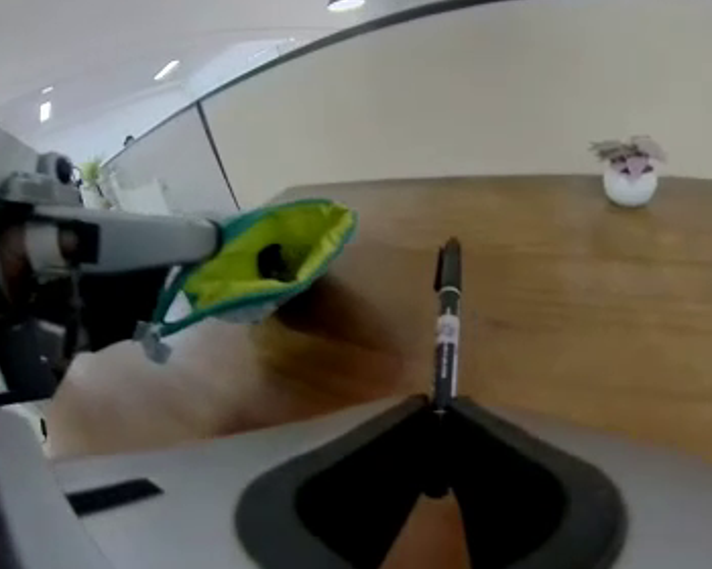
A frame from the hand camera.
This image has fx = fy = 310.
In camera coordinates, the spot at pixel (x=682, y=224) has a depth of 19 centimeters.
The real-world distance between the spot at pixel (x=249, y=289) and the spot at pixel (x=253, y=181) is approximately 70 centimeters.
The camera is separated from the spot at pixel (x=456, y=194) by 41 centimeters.
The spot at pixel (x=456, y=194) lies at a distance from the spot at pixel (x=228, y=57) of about 499 centimeters.
